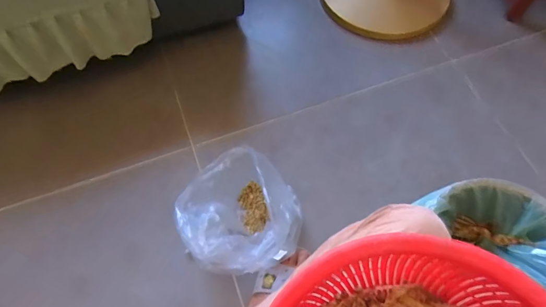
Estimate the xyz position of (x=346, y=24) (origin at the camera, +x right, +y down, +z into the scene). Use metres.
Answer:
(0.233, -0.408, 1.133)

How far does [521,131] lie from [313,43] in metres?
0.633

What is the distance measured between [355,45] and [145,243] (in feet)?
2.769

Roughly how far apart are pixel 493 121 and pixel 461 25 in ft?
1.009

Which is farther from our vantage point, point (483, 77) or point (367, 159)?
point (483, 77)

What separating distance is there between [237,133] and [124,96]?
0.381 metres

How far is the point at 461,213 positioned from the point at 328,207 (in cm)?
26.9

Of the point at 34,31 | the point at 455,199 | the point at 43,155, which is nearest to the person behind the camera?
the point at 455,199

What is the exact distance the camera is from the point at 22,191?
3.309ft

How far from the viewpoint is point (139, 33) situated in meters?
0.930

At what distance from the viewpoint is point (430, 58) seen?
1.083 metres

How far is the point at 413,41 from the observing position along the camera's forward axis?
43.46 inches

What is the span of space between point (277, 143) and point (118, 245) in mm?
437

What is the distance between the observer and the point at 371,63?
3.759 ft

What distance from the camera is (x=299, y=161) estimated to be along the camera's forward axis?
86.9 centimetres

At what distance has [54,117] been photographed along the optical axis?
1018 millimetres

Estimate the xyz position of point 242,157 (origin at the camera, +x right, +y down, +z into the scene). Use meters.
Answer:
(-0.068, 0.009, 0.812)

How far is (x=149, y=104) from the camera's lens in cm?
108.1

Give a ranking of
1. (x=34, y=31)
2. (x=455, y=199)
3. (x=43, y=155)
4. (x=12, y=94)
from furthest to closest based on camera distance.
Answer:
(x=43, y=155)
(x=12, y=94)
(x=34, y=31)
(x=455, y=199)

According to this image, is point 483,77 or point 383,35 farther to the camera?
point 383,35

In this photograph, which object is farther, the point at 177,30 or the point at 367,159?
the point at 177,30

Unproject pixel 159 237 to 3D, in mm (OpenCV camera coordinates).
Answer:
(-262, 195, 830)

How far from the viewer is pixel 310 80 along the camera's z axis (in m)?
1.170
